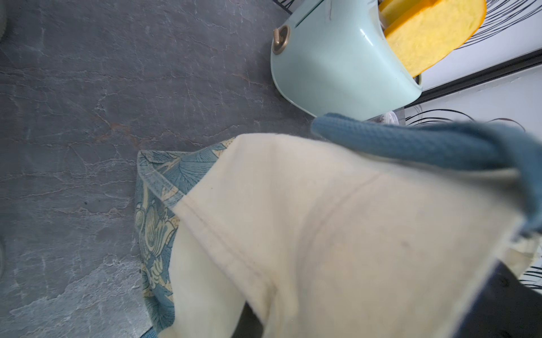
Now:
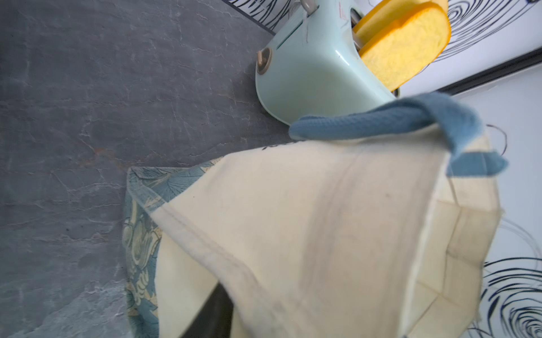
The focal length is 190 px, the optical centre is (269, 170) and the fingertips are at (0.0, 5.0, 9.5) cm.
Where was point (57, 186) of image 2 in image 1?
[74, 159]
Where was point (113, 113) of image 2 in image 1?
[128, 88]
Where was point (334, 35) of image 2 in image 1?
[359, 11]
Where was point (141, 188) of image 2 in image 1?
[153, 173]
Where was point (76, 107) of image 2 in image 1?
[92, 80]
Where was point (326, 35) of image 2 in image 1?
[352, 12]
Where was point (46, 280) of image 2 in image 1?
[67, 250]
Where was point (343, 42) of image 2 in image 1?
[369, 20]
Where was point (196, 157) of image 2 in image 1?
[209, 138]
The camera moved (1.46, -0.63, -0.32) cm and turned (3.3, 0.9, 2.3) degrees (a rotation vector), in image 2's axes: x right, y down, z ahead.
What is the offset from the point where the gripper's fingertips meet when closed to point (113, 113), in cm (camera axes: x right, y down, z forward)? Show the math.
In image 1: (128, 88)
Lens distortion: small
With the camera's turn undone = (128, 88) rotated by (-3.3, -0.9, -2.3) degrees = (124, 105)
Shift in x = 124 - 113 = 11 px
Pixels from centre = 124 - 269 = -145 px
Depth = (focal length * move right - pixels from centre * move ahead) / shift = (190 * 1.46 - (-145) * (-0.32)) / 11 = (277.4 - 46.4) / 11 = 231 / 11 = 21.0 cm
Right of the camera ~ -17.3 cm
Down from the camera ~ -6.0 cm
From the fingertips = (right, down, depth) - fingertips = (-17.3, -6.0, 21.0) - (0.0, 5.0, 9.5) = (-17.3, -11.0, 11.5) cm
Between the fingers? no
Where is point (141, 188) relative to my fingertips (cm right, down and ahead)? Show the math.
In image 1: (153, 173)
Lens distortion: small
With the camera's turn undone = (153, 173) rotated by (-3.3, -0.9, -2.3) degrees = (149, 189)
Shift in x = 149 - 141 = 8 px, too small to triangulate
Depth by eye ~ 21.4 cm
Right of the camera ~ -14.4 cm
Down from the camera ~ 1.8 cm
From the fingertips = (right, down, depth) - fingertips = (-14.4, 1.8, 21.4) - (0.0, 5.0, 9.5) = (-14.4, -3.2, 11.9) cm
Between the fingers? no
